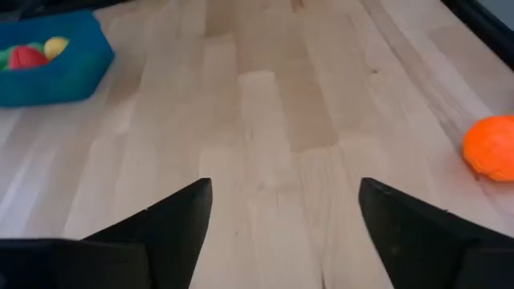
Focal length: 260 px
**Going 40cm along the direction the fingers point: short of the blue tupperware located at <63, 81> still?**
no

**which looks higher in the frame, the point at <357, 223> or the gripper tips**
the gripper tips

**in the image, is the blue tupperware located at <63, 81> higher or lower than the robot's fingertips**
higher

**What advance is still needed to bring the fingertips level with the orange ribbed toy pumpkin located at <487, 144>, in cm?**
roughly 8.5cm

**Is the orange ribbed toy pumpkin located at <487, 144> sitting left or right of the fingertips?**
right

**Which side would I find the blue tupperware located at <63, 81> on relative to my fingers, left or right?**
left

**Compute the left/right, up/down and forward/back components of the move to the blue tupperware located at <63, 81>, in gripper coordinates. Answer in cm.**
left 26.5cm, then up 2.2cm, then forward 24.4cm

